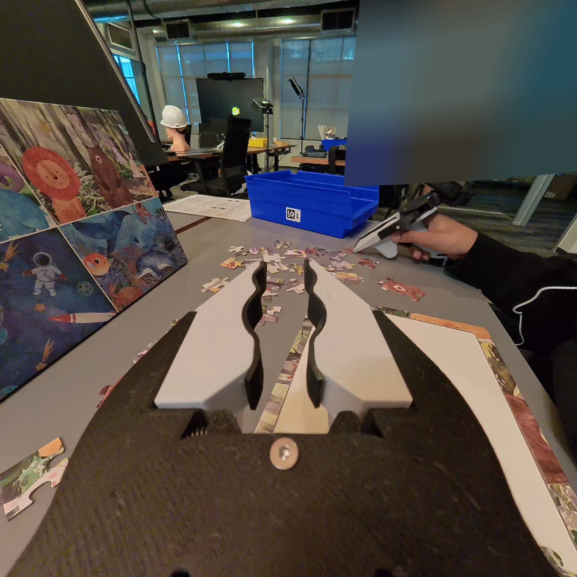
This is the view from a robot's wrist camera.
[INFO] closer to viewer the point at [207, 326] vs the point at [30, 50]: The point at [207, 326].
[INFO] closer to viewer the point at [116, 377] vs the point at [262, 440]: The point at [262, 440].
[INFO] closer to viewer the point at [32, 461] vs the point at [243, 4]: The point at [32, 461].
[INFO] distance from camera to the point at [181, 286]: 35.4 centimetres.
